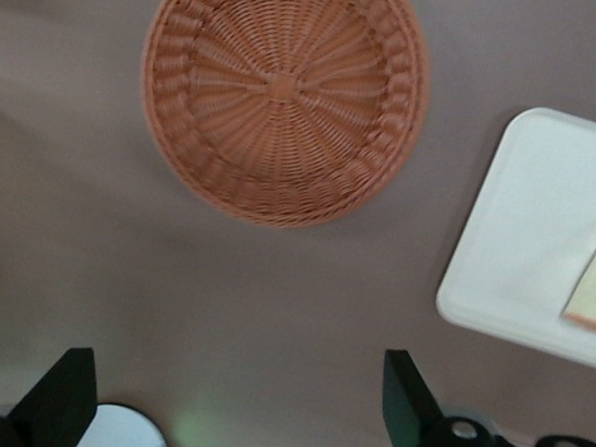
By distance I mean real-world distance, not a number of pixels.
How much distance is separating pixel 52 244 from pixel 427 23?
0.527m

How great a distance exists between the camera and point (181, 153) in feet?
1.739

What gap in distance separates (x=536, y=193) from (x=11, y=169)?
0.629m

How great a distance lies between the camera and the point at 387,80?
517 millimetres

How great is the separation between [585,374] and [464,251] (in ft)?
0.726

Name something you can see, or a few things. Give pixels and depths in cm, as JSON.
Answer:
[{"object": "basket", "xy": [287, 80], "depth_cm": 52.6}, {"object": "tray", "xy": [517, 255], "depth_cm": 58.0}]

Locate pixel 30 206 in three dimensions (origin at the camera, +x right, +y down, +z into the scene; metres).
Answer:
(-0.342, -0.022, 0.612)

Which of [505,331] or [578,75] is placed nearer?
[578,75]

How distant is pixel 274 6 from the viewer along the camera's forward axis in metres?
0.504

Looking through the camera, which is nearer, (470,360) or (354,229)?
(354,229)

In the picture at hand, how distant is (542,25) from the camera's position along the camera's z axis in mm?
503

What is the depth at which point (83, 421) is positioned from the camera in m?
0.141

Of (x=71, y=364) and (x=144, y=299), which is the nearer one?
(x=71, y=364)

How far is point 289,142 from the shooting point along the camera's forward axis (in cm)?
54.9

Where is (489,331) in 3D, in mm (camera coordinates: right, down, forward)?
(232, 131, 610)

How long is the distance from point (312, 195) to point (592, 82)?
317 mm

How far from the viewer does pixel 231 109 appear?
54.3cm

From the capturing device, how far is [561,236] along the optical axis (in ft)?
1.864
